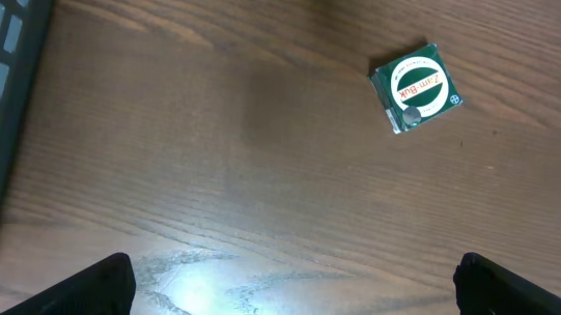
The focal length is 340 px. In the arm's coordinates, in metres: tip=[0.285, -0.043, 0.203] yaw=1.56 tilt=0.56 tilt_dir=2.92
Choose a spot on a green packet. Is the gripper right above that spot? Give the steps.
Green packet: pixel (415, 87)
Spot straight below the gripper: (259, 212)
Offset right in the picture ≈ 0.138 m
Offset up in the picture ≈ 0.114 m
Picture right, in the arm's axes = (cos(yaw), sin(yaw)) = (cos(1.56), sin(1.56)) = (0.011, 1.000)
Picture up, in the arm's axes = (-sin(yaw), cos(yaw)) = (-1.000, 0.011)
Move = offset right · picture right + offset up · picture up = 0.138 · (0.011, 1.000) + 0.114 · (-1.000, 0.011) = (-0.112, 0.139) m
Goal = tip + move = (0.285, -0.043) + (-0.112, 0.139) = (0.173, 0.096) m
Length of the move = √((-0.112)² + 0.139²) = 0.179 m
Lined up (within 0.02 m)? 0.179 ≥ 0.02, so no
